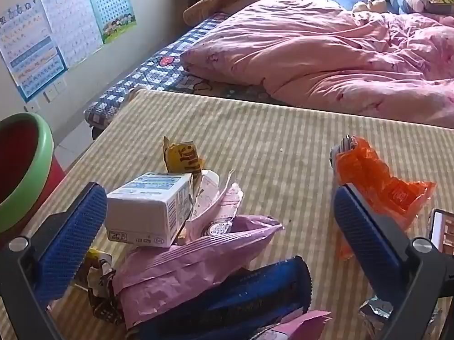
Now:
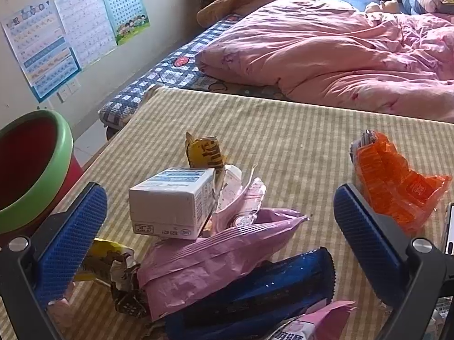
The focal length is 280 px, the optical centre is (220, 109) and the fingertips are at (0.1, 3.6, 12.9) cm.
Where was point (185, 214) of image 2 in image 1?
[157, 222]
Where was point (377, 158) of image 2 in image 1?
[357, 164]
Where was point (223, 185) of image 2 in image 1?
[199, 191]
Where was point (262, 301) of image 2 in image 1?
[235, 311]
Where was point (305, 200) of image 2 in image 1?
[284, 205]
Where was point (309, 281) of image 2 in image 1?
[285, 290]
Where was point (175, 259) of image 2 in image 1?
[148, 268]
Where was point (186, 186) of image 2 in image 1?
[159, 194]
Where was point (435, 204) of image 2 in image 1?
[417, 211]
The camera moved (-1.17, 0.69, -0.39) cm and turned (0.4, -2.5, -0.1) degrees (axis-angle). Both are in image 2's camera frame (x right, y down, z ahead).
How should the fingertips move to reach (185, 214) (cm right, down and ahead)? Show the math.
Match in image 1: (157, 222)
Lens distortion: too large to triangulate
Depth by eye ≈ 19.2 cm
Right of the camera ≈ -2.6 cm
Down from the camera ≈ 7.6 cm
From the fingertips = (right, down, depth) − fingertips = (-2.6, 7.6, 19.2) − (0.1, 3.6, 12.9) = (-2.7, 4.0, 6.3) cm
Between the fingers? no
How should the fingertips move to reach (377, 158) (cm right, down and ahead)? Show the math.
Match in image 1: (357, 164)
Lens distortion: too large to triangulate
Depth by eye ≈ 23.5 cm
Right of the camera ≈ 15.0 cm
Down from the camera ≈ 4.7 cm
From the fingertips = (right, down, depth) − fingertips = (15.0, 4.7, 23.5) − (0.1, 3.6, 12.9) = (14.9, 1.1, 10.6) cm
Between the fingers? no
